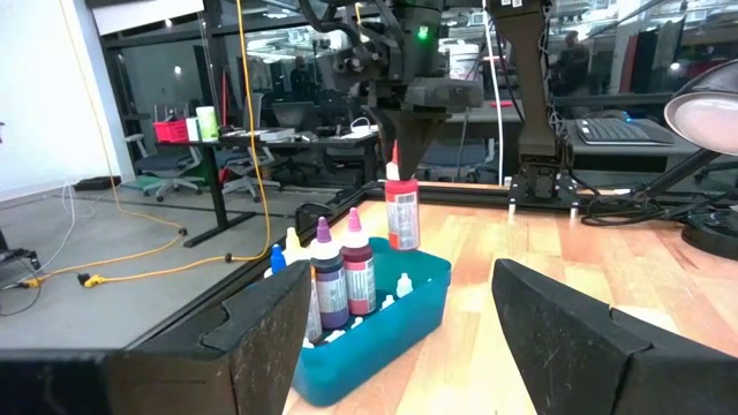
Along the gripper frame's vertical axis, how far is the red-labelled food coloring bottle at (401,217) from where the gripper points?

8.5 centimeters down.

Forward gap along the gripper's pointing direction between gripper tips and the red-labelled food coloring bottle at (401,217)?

27.4 centimeters.

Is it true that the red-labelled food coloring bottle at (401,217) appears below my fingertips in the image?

No.

